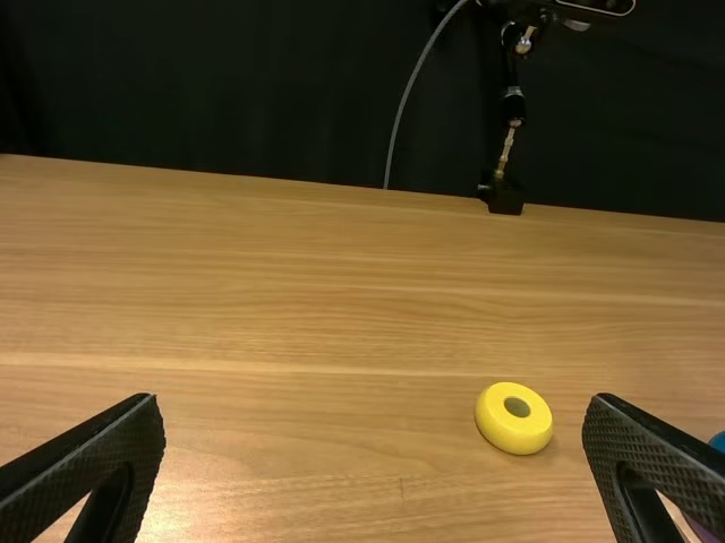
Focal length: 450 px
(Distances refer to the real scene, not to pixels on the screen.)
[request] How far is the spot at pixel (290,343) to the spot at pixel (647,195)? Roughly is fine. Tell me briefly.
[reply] Straight line: 0.70 meters.
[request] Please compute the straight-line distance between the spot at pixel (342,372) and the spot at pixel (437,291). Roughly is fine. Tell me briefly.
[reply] roughly 0.14 meters
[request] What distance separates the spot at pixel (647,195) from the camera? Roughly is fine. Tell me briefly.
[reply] It's roughly 0.75 meters from the lens.
